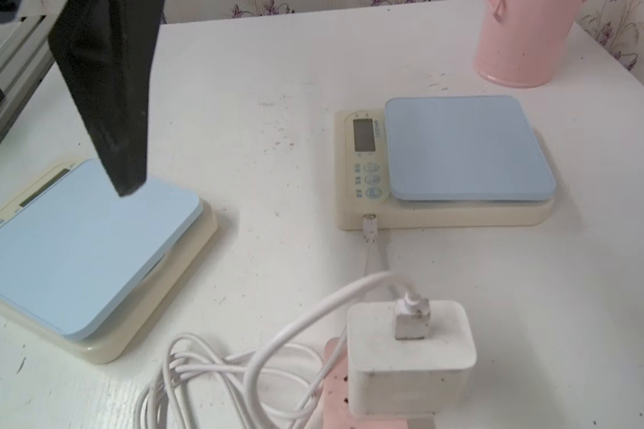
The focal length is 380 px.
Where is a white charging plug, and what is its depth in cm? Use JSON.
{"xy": [406, 373], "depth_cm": 16.0}
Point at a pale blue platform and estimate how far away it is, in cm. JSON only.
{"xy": [466, 153], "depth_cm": 31.5}
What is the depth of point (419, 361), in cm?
16.0
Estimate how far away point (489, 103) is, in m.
0.36
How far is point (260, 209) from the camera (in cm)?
33.1
